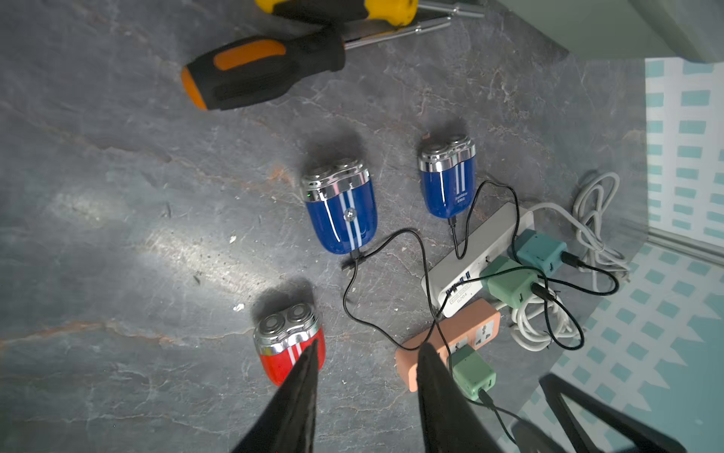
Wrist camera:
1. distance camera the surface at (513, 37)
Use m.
0.249m
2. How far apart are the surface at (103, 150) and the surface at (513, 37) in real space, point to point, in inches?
13.4in
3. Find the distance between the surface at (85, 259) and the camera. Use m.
0.159m
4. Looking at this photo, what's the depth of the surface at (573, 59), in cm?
29.8cm
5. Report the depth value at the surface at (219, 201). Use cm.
18.2cm
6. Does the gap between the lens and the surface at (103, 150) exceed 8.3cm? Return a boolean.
True
